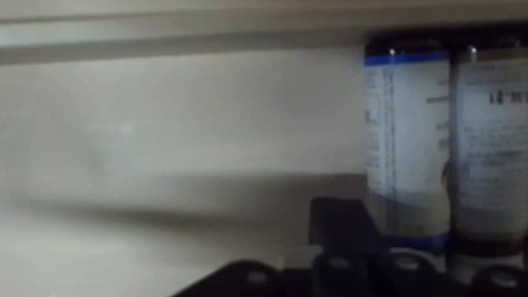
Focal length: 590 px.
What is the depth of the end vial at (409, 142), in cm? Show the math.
Real size ≈ 2.2 cm
Opposite edges: (368, 144), (449, 142)
Apparent size = sqrt((449 - 368)^2 + (144 - 142)^2) = 81 px
Distance from the camera = focal length * real size / apparent size = 590 * 2.2 / 81 = 16.0 cm
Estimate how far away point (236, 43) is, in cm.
17.3
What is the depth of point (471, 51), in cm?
16.4
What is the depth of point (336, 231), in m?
0.145
